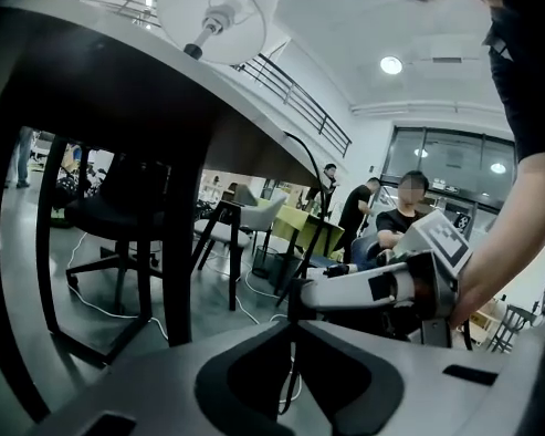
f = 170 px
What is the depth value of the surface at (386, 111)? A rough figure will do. 384 centimeters
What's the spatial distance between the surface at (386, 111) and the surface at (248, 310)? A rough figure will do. 578 centimeters
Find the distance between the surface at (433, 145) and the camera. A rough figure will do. 317 centimeters
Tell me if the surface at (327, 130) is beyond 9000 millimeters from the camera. No
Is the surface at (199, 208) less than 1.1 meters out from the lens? No
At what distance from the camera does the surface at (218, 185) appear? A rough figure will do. 324 centimeters
